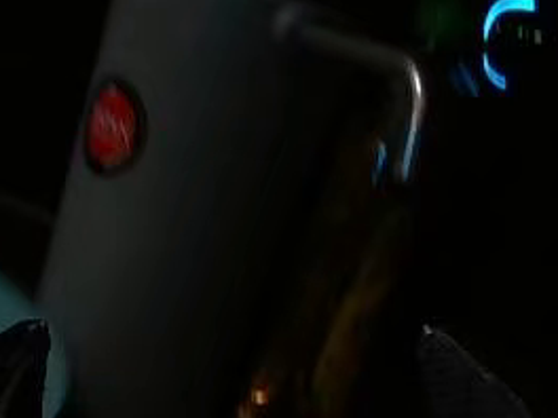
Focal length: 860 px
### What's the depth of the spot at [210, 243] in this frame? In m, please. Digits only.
0.405

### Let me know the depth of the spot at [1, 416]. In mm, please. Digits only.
82

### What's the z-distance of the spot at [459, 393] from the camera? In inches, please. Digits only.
4.0

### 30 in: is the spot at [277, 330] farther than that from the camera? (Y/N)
N

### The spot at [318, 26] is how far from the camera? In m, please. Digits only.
0.380

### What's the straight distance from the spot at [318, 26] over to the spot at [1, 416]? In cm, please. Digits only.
31.8

